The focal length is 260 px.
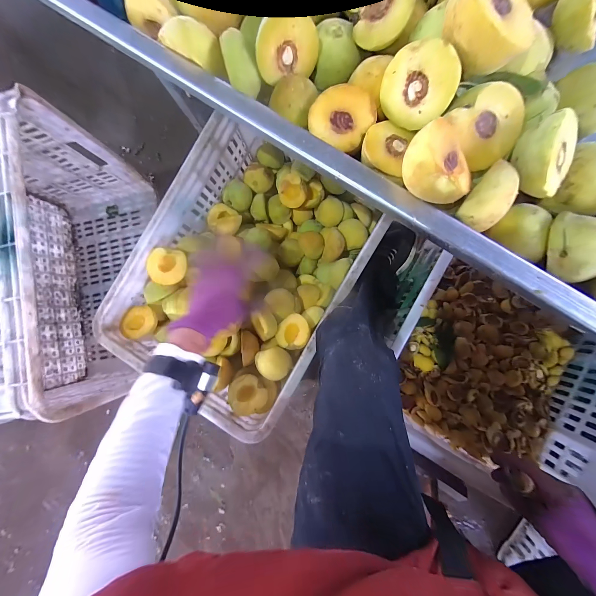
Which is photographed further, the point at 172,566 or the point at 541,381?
the point at 541,381

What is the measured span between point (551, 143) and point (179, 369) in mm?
398

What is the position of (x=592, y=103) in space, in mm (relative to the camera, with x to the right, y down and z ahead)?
(268, -177, 237)

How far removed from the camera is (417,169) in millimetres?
203

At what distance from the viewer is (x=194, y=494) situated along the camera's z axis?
2.261ft

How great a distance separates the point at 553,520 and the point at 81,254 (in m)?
1.11

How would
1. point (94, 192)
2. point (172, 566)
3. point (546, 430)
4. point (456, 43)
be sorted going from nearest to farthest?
1. point (172, 566)
2. point (456, 43)
3. point (546, 430)
4. point (94, 192)

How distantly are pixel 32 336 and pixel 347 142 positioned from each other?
1.579 ft

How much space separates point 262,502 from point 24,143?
0.96 m

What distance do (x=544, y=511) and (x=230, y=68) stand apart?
0.61 m

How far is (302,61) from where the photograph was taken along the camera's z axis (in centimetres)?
27.0

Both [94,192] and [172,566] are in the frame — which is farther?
[94,192]

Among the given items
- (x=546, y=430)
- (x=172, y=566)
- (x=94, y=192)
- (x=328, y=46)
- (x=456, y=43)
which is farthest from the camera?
(x=94, y=192)

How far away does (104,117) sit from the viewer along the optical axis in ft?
5.88

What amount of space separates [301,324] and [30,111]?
1.936ft

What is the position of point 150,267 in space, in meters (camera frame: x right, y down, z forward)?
(-0.263, -0.054, 0.464)

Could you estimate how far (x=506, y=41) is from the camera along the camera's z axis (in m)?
0.19

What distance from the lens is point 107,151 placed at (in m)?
0.58

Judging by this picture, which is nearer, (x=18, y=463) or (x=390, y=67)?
(x=390, y=67)

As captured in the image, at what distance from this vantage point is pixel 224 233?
1.672 feet

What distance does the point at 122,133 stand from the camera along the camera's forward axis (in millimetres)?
1921

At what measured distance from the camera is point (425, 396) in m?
0.48

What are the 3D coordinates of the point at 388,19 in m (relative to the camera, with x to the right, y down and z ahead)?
(0.086, -0.263, 0.245)
